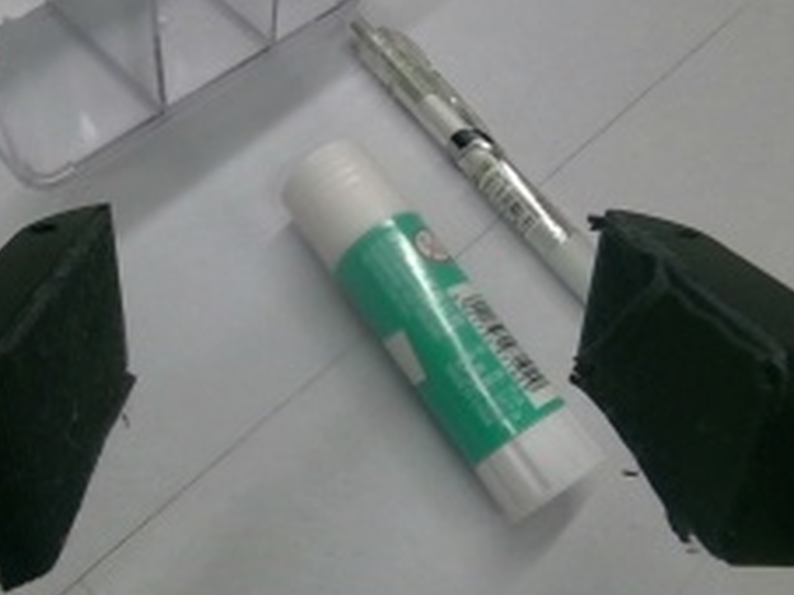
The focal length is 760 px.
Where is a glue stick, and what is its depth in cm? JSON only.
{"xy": [498, 407], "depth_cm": 16.0}
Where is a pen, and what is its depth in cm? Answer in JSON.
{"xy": [393, 61], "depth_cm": 22.6}
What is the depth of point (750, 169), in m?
0.226
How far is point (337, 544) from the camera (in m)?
0.167
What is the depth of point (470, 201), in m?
0.212
